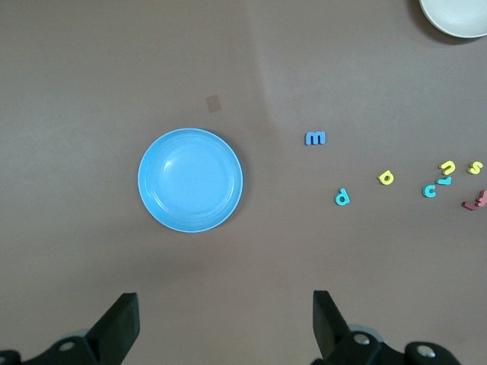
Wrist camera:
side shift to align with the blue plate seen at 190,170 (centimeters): 9.7 to the left
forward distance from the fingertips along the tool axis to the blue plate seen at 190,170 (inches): 16.3
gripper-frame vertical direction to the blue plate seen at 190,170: up
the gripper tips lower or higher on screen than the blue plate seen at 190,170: lower
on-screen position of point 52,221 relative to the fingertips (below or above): above
